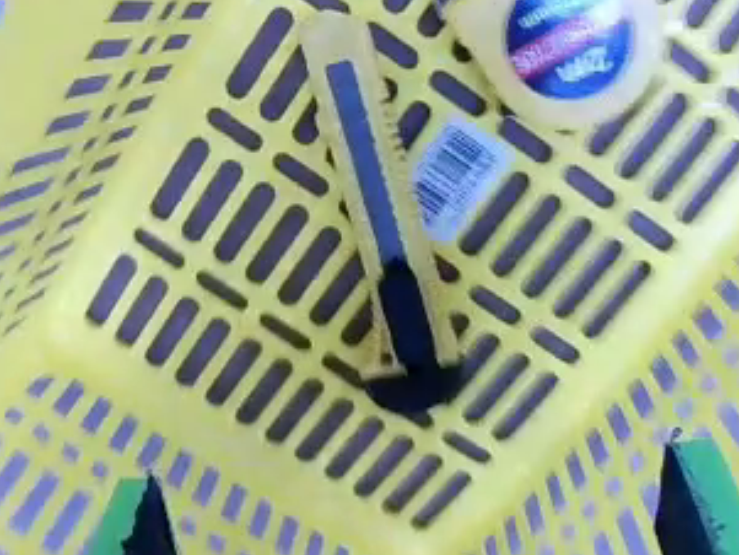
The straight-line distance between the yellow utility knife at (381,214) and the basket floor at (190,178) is 70 mm.
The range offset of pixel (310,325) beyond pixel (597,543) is 48 mm.
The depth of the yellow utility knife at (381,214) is 291 mm.
